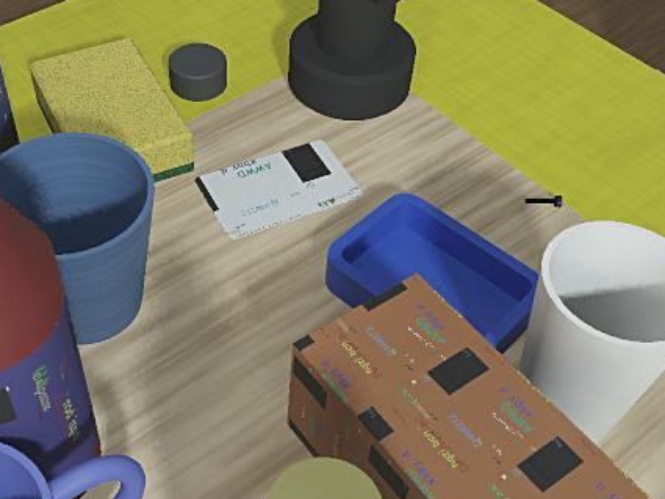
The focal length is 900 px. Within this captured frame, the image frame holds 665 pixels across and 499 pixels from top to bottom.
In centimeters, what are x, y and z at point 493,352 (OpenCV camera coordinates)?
(6.7, 4.3, 37.8)

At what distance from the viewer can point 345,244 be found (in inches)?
18.64

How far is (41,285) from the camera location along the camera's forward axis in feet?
0.978

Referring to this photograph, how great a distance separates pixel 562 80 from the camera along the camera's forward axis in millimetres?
617

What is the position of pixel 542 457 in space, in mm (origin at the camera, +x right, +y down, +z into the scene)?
(80, 80, 347)

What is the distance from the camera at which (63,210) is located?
455 mm

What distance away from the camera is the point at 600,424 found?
40.3 cm

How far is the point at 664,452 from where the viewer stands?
43.0 cm

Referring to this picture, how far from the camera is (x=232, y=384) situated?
17.17 inches

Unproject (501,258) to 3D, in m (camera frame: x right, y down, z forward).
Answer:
(0.088, 0.005, 0.475)

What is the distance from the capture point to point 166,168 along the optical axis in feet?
1.705

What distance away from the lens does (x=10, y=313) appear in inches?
11.34
